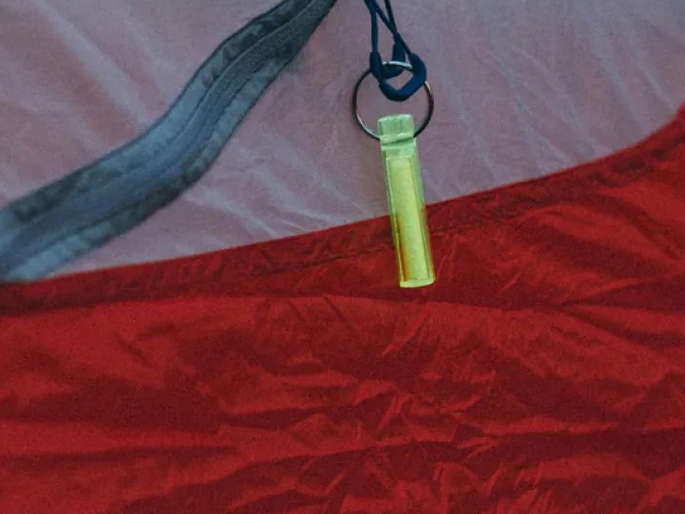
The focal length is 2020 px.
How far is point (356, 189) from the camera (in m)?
0.601
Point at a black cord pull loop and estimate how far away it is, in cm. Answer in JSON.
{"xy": [380, 19], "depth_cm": 60.3}
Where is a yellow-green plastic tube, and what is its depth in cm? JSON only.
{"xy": [406, 200], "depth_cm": 60.3}
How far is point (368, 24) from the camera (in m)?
0.601
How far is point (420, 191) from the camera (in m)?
0.608
